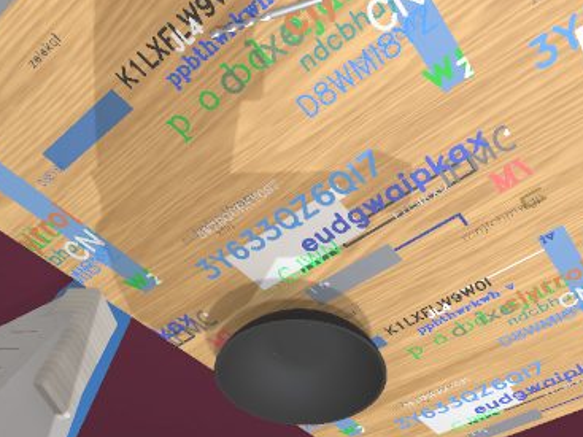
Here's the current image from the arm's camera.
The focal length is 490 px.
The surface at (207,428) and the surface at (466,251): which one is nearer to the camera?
The surface at (466,251) sits closer.

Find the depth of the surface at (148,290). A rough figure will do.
Roughly 418 mm.

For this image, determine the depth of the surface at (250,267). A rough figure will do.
Close to 394 mm.

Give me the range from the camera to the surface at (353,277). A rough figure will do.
391 mm, roughly.

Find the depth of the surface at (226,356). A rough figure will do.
Maybe 416 mm.

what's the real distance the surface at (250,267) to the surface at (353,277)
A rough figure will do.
I'd say 83 mm.

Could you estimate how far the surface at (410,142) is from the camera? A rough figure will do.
317 mm from the camera.

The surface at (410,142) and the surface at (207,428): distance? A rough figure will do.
approx 2218 mm

